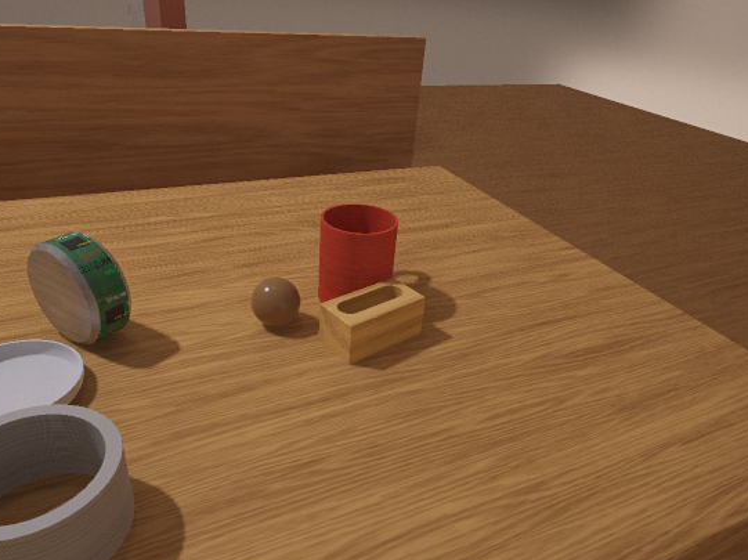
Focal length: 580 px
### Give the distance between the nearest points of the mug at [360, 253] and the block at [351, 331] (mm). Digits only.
6

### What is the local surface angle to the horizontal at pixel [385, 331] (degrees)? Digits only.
90

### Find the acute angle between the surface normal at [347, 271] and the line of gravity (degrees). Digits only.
90

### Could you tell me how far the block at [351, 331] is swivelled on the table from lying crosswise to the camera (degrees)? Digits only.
41

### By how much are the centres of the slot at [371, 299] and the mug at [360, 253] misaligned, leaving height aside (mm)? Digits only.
68

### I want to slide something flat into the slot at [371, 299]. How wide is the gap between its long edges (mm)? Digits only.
21

